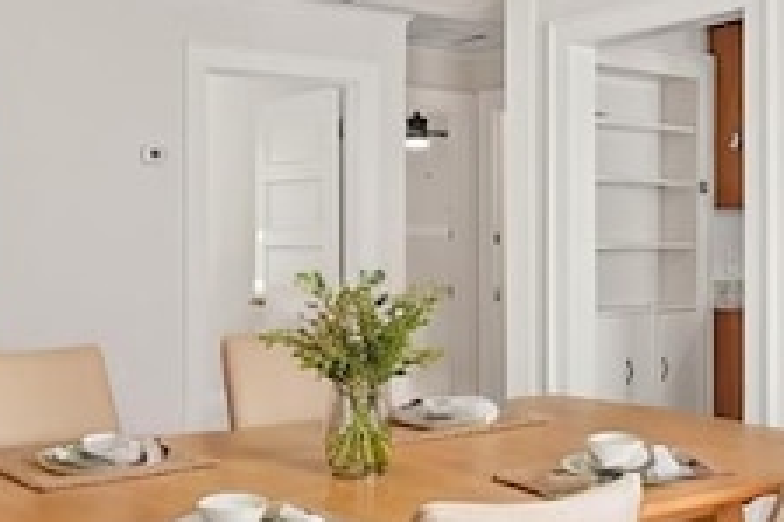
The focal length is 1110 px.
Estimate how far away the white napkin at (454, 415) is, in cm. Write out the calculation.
Edge pixels: (394, 416), (500, 409)
Physical size ≈ 25.4 cm
Apparent size = √((500 - 394)² + (416 - 409)²) = 106 px
Distance = focal length × physical size / apparent size = 1110 × 25.4 / 106 = 266.0 cm
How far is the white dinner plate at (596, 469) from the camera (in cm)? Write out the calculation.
Edge pixels: (560, 458), (640, 473)
Physical size ≈ 15.5 cm
Apparent size = √((640 - 560)² + (473 - 458)²) = 81 px
Distance = focal length × physical size / apparent size = 1110 × 15.5 / 81 = 212.4 cm
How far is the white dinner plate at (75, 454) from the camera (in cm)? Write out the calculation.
Edge pixels: (37, 458), (115, 459)
Physical size ≈ 15.3 cm
Apparent size = √((115 - 37)² + (459 - 458)²) = 78 px
Distance = focal length × physical size / apparent size = 1110 × 15.3 / 78 = 217.7 cm
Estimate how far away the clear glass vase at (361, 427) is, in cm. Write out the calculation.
Edge pixels: (357, 386), (357, 479)
Physical size ≈ 17.8 cm
Apparent size = 479 - 386 = 93 px
Distance = focal length × physical size / apparent size = 1110 × 17.8 / 93 = 212.5 cm
